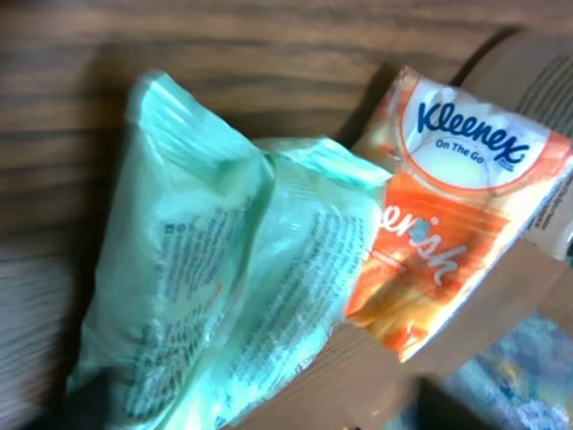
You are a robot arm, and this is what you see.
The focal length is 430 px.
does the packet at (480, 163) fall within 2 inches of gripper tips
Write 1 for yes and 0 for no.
0

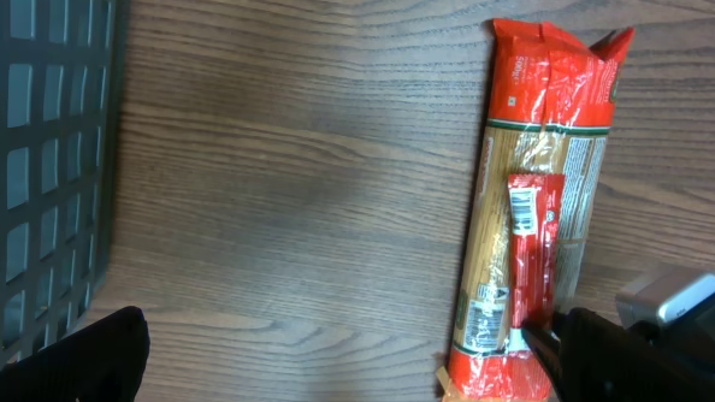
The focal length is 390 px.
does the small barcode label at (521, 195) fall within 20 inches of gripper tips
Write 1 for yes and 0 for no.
1

